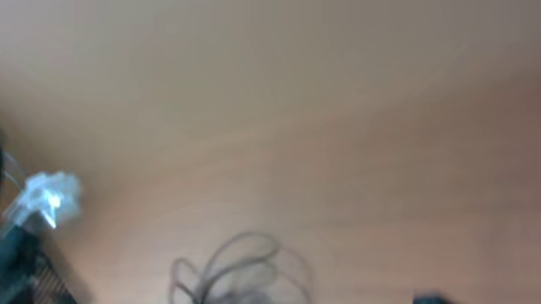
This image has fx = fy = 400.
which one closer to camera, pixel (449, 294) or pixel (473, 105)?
pixel (449, 294)
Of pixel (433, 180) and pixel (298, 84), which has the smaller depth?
pixel (433, 180)
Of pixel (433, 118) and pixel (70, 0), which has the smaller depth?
pixel (433, 118)
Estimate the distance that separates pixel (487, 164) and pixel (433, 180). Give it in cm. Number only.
5.6
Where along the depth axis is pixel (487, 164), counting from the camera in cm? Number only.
46.0
